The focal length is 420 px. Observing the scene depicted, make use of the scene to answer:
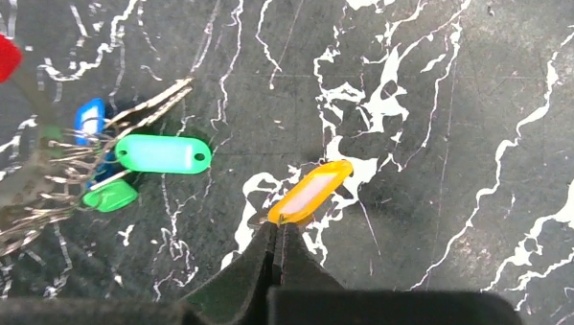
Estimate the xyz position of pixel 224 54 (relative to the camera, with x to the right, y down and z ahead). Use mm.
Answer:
(-32, -55, 217)

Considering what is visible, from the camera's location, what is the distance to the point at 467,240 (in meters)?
0.20

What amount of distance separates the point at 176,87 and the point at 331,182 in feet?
0.36

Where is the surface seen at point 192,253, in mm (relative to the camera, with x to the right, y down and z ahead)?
(-57, 55, 250)

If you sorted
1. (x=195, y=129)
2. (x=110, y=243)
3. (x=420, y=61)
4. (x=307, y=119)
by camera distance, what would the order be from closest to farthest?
(x=420, y=61) → (x=307, y=119) → (x=195, y=129) → (x=110, y=243)

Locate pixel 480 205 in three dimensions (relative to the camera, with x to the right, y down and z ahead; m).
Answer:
(0.093, 0.021, 0.195)

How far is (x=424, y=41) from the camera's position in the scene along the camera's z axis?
0.19 m

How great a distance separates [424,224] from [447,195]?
19 millimetres

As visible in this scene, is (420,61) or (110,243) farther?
(110,243)

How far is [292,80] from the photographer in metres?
0.21

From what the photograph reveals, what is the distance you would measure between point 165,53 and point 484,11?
15.8 cm

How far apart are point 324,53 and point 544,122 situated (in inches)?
4.10

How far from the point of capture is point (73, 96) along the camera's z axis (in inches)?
9.88

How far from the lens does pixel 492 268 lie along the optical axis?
0.20 metres

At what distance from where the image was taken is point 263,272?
0.09 metres

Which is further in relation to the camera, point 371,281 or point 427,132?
point 371,281

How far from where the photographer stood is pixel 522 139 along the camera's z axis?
0.602 feet

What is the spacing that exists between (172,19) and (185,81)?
0.105 ft

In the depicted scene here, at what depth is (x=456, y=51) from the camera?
18.4 cm

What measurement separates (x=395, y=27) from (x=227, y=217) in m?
0.13

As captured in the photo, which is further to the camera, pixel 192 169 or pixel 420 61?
pixel 192 169

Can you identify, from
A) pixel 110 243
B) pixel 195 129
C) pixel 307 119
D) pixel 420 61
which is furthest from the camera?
pixel 110 243

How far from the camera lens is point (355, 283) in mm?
223
